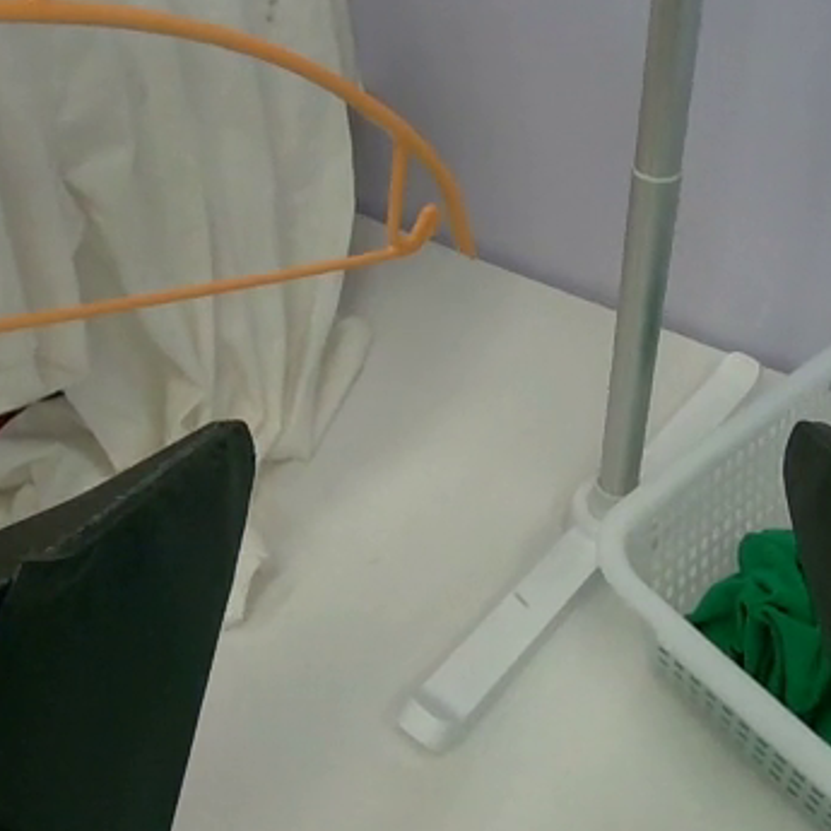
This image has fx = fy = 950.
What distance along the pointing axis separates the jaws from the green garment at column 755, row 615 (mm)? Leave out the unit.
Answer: 91
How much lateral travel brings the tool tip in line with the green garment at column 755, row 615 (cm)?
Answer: right by 10.5
